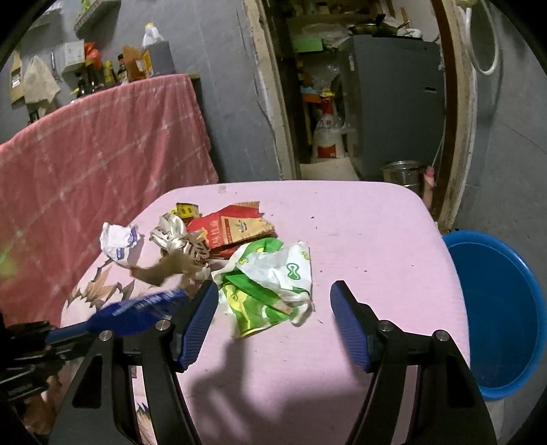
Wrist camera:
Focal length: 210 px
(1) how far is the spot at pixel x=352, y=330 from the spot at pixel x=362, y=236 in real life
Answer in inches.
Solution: About 5.0 in, straight-line.
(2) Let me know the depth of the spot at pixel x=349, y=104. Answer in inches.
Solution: The spot at pixel x=349, y=104 sits about 42.0 in away.
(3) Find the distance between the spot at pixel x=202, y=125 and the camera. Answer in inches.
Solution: Maybe 23.1 in.
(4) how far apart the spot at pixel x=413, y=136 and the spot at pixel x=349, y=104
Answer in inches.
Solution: Somewhere around 17.7 in.
